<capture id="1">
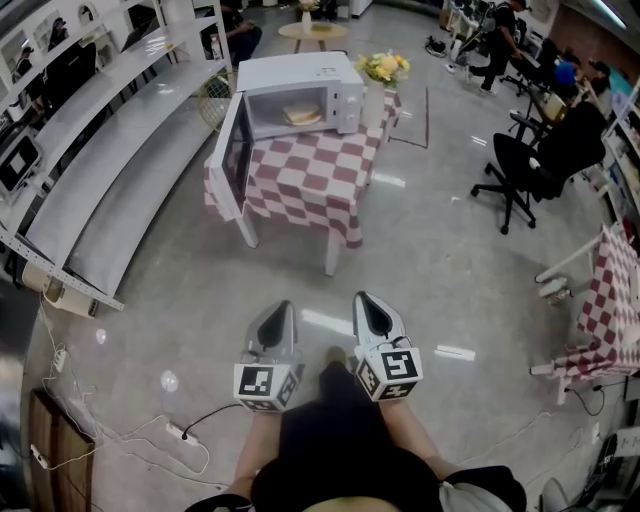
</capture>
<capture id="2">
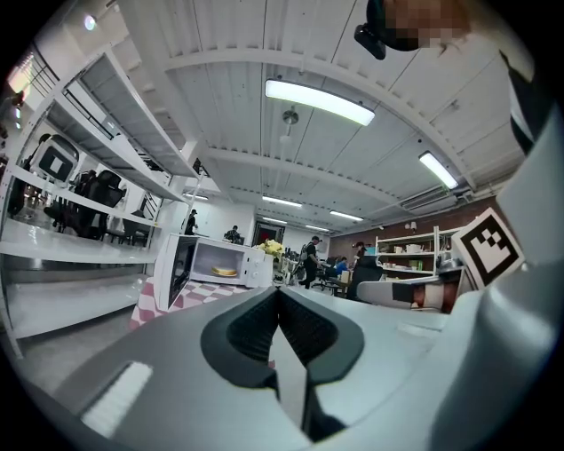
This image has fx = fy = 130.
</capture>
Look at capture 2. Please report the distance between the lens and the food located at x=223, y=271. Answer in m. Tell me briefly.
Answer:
The range from the camera to the food located at x=223, y=271 is 0.72 m.
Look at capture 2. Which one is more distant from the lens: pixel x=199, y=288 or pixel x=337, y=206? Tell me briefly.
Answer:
Ranking pixel x=199, y=288 and pixel x=337, y=206 by depth, the farther comes out as pixel x=337, y=206.
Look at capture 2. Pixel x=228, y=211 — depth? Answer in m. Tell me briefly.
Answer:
Pixel x=228, y=211 appears at a camera distance of 4.70 m.
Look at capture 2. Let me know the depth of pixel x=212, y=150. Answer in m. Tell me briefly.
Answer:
Pixel x=212, y=150 sits 2.53 m from the camera.
